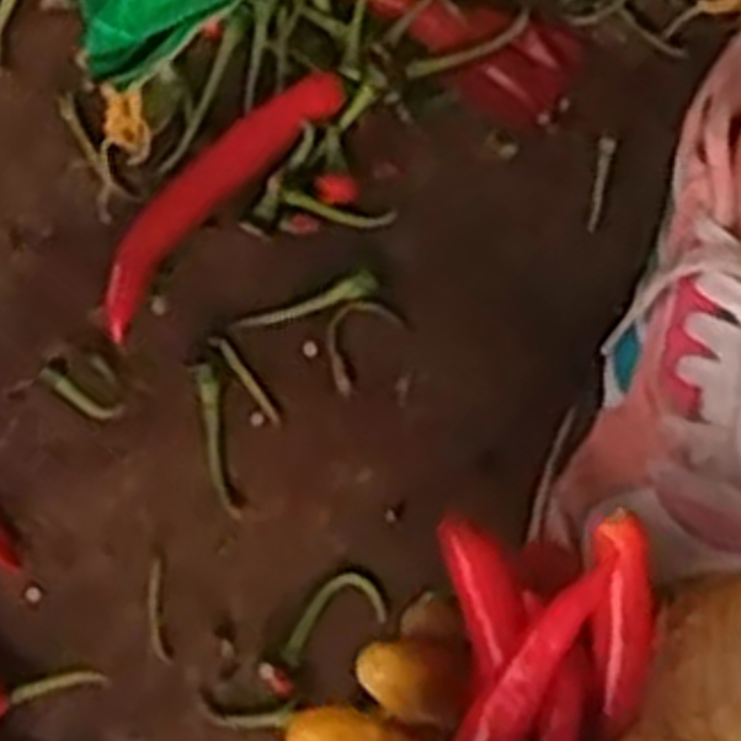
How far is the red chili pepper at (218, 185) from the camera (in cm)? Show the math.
Edge pixels: (335, 75), (102, 324)
True size ≈ 10.8 cm
Size in pixels = √((335 − 102)² + (324 − 75)²) = 341 px
Focal length ≈ 1640 px
Distance from the camera = focal length × true size / size in pixels = 1640 × 10.8 / 341 = 51.9 cm
